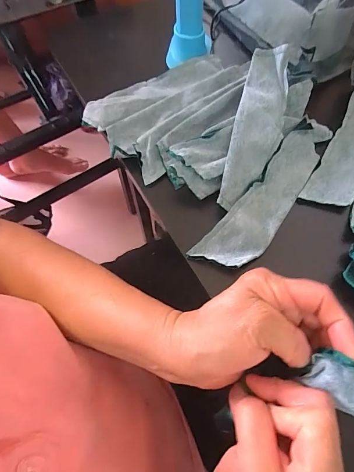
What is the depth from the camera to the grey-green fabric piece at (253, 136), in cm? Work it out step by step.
Opposite edges: (263, 49), (228, 210)
True span across the view ≈ 17.0 cm
Span in the image = √((263 − 228)² + (210 − 49)²) = 165 px
Focal length ≈ 330 px
Depth = focal length × true span ÷ span in the image = 330 × 17.0 ÷ 165 = 34.0 cm
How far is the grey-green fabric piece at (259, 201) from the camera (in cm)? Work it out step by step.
Opposite edges: (325, 127), (212, 261)
True span across the view ≈ 17.8 cm
Span in the image = √((325 − 212)² + (261 − 127)²) = 175 px
Depth = focal length × true span ÷ span in the image = 330 × 17.8 ÷ 175 = 33.6 cm
